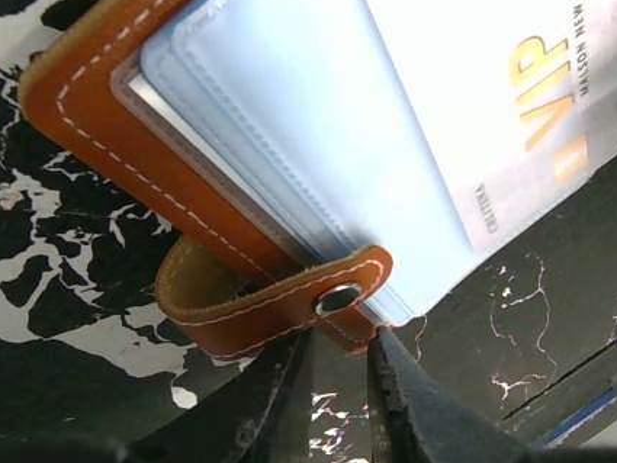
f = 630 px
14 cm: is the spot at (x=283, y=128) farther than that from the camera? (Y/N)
N
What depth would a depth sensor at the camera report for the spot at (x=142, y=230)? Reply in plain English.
It's 10.8 cm away.
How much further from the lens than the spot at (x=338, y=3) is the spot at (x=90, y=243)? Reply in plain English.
2.2 cm more distance.
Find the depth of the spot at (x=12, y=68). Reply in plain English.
Depth: 8.1 cm.
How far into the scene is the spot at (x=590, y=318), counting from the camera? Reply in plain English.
It's 23.7 cm away.
